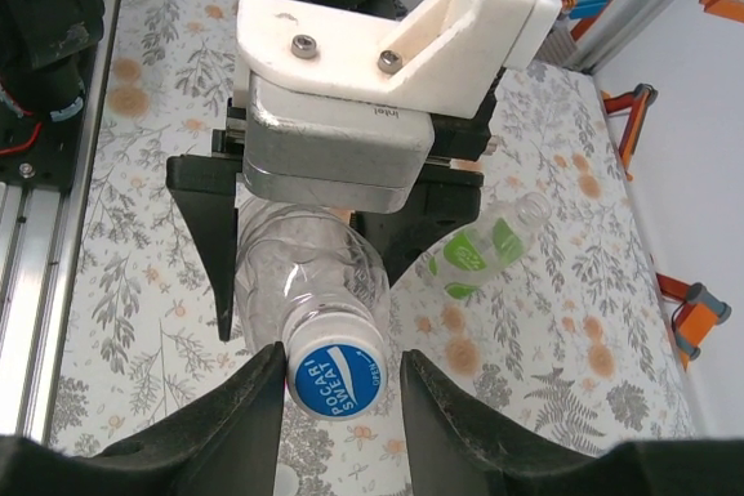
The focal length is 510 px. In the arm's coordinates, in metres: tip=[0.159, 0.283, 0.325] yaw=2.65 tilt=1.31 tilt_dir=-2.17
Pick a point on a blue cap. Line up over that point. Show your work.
Blue cap: pixel (335, 380)
Going straight down, the gripper lands at: (342, 359)
Error right in the picture ≈ -0.003 m
Error up in the picture ≈ -0.007 m
Picture right, in the arm's axes = (cos(yaw), sin(yaw)) = (cos(2.65), sin(2.65)) = (-0.882, 0.472)
Picture up, in the arm's axes = (-sin(yaw), cos(yaw)) = (-0.472, -0.882)
Move = error right × picture right + error up × picture up = -0.003 × (-0.882, 0.472) + (-0.007) × (-0.472, -0.882) = (0.006, 0.005) m
Target = tip + move = (0.159, 0.283) + (0.006, 0.005) = (0.165, 0.288) m
Length of the move = √(0.006² + 0.005²) = 0.008 m
Lined up to begin with (within 0.02 m)? 0.008 < 0.02, so yes
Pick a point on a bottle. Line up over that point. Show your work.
Bottle: pixel (307, 264)
Going straight down, the gripper lands at: (342, 359)
Error right in the picture ≈ -0.006 m
Error up in the picture ≈ 0.039 m
Picture right, in the arm's axes = (cos(yaw), sin(yaw)) = (cos(2.65), sin(2.65)) = (-0.882, 0.472)
Picture up, in the arm's axes = (-sin(yaw), cos(yaw)) = (-0.472, -0.882)
Move = error right × picture right + error up × picture up = -0.006 × (-0.882, 0.472) + 0.039 × (-0.472, -0.882) = (-0.013, -0.037) m
Target = tip + move = (0.159, 0.283) + (-0.013, -0.037) = (0.146, 0.246) m
Length of the move = √((-0.013)² + (-0.037)²) = 0.039 m
Lined up to begin with (within 0.02 m)? 0.039 ≥ 0.02, so no
